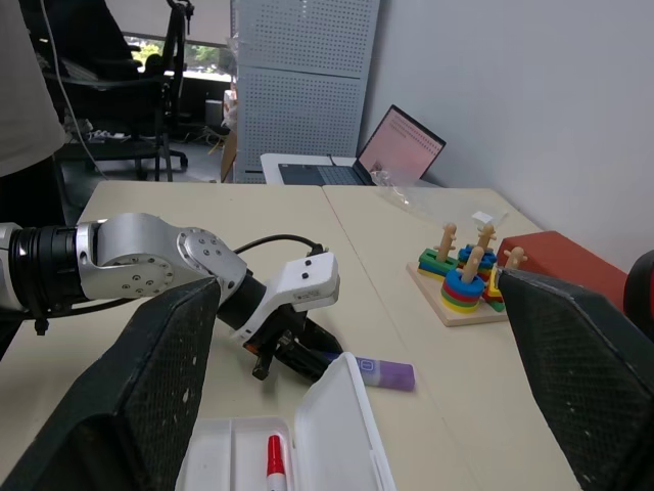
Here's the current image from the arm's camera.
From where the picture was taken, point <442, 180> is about 106 centimeters away.
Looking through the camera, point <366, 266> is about 58 centimeters away.
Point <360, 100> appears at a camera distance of 143 centimeters.
